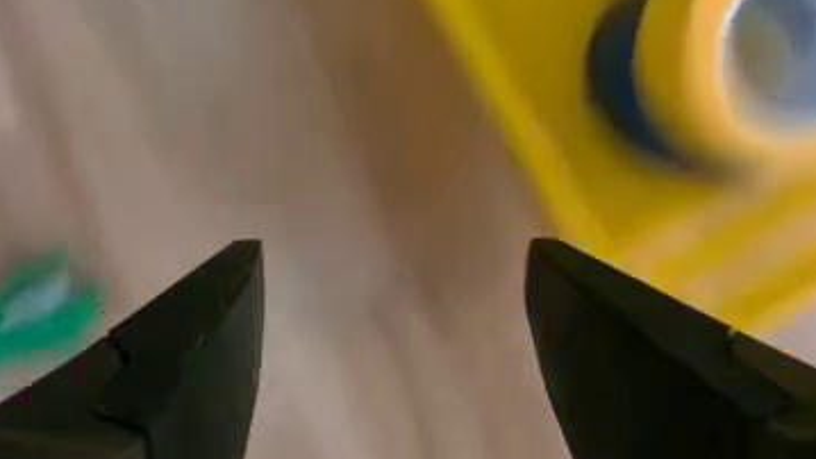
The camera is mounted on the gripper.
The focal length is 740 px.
1. Along the approach axis, how far is the blue roll at (623, 76) ahead of the jaws?
~9.9 centimeters
2. Tell me whether the blue roll at (623, 76) is left or right of the end effector.
right
3. Is the orange roll at (776, 39) left or right of the robot hand?
right
4. How far does the arm still need to advance before the fingertips are even with the orange roll at (776, 39)?
~8.2 centimeters
5. From the wrist camera's point of view, how high or low is the orange roll at (776, 39) relative to the gripper's aim?
1.6 centimeters up
